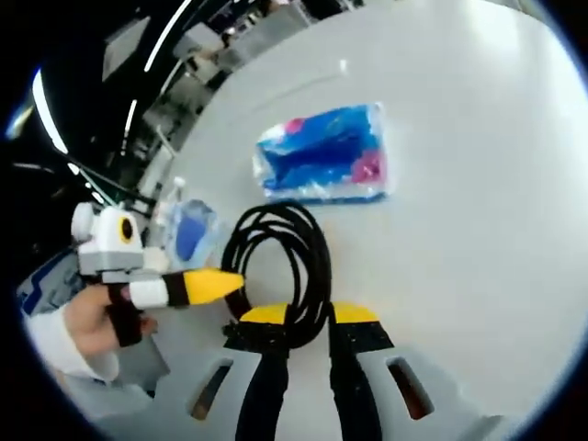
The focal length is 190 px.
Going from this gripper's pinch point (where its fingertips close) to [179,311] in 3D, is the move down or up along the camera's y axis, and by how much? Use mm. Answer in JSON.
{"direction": "down", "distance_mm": 107}

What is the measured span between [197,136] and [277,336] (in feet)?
2.301

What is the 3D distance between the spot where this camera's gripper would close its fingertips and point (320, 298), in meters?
0.019

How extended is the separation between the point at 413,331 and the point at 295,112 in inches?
11.24

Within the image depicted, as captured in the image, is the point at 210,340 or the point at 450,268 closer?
the point at 450,268

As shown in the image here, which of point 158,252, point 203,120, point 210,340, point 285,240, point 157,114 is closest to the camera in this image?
point 285,240

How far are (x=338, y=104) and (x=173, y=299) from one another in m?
0.265

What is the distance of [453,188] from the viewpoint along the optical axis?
4.33 inches

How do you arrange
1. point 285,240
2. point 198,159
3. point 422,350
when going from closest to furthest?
point 422,350, point 285,240, point 198,159

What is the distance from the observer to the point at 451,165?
0.115 m

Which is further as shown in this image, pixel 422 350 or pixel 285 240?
pixel 285 240

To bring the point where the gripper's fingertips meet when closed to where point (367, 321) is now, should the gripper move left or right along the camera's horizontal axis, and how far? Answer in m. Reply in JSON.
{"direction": "right", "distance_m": 0.018}

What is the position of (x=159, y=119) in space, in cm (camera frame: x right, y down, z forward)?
(-339.0, -221.1, 318.3)

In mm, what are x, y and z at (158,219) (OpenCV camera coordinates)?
(-317, 9, 335)

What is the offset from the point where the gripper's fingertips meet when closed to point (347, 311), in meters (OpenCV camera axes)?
(0.011, -0.005, -0.038)

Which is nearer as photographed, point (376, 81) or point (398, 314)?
point (398, 314)

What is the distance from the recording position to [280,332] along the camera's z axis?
7.1cm

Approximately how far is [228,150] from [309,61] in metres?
0.258

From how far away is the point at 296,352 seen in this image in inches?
5.06

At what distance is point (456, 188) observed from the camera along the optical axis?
0.356ft

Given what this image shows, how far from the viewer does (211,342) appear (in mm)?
182

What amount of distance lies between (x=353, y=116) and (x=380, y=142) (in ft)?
0.101

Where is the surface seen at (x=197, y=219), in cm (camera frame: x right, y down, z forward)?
(-17.4, 0.7, 28.4)

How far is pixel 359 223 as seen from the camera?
0.472 ft

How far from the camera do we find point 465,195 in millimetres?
103

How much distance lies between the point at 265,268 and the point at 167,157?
2100 millimetres

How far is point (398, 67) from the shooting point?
0.590 ft
